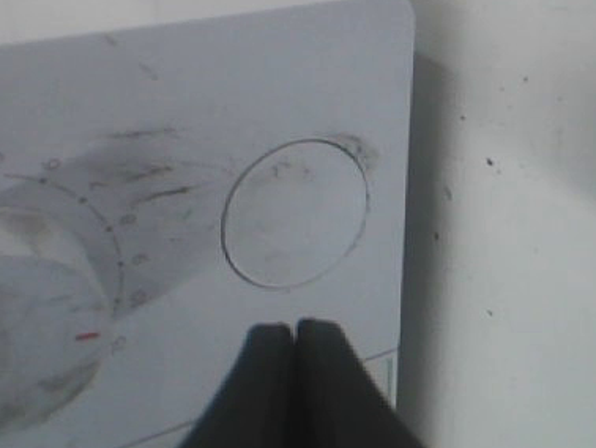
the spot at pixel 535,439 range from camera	19.0 cm
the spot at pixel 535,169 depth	16.9 cm
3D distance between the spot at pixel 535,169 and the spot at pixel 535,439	6.6 cm
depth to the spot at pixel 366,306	19.3 cm
